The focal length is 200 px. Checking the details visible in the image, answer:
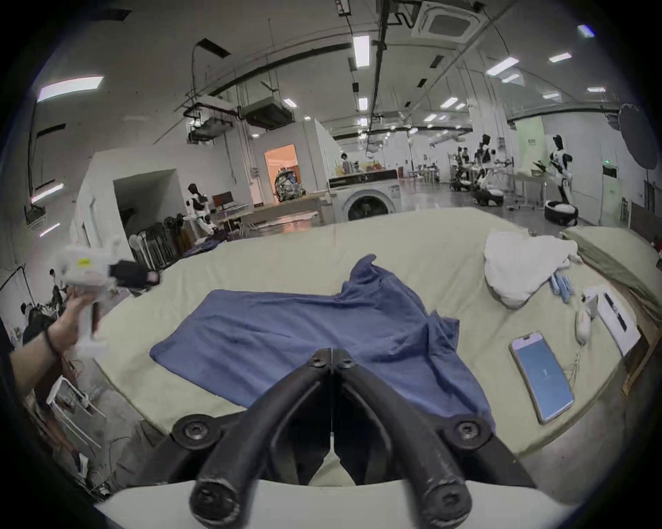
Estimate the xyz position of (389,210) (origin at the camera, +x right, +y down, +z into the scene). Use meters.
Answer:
(0.492, -0.458, 1.574)

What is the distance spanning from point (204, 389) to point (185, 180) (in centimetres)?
587.7

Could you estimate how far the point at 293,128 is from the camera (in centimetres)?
547.2

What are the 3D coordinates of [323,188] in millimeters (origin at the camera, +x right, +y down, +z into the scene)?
(-261, -2562, 6243)

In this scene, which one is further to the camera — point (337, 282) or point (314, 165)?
point (314, 165)

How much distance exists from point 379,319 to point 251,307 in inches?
12.80

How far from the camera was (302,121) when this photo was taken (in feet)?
17.608

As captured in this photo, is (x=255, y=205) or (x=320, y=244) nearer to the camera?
(x=320, y=244)

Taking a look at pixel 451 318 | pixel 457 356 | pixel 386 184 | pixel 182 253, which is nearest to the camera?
pixel 457 356

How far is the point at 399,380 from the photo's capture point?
0.228 metres

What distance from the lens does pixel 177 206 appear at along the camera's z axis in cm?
410.0

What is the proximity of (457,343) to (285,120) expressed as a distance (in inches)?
278.10

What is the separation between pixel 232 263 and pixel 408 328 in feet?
2.574

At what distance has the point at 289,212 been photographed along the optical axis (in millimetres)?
1544

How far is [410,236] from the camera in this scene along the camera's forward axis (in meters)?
0.713

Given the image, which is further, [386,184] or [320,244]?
[386,184]

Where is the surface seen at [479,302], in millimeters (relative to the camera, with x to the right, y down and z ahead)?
(297, 77, 316)

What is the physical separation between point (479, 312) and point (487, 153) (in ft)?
14.495

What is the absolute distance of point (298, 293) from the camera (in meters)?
0.503

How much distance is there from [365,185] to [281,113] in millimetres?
5264

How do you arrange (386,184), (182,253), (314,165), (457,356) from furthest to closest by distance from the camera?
(314,165)
(182,253)
(386,184)
(457,356)

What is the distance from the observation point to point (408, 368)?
0.788 ft

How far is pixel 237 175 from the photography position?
18.449ft
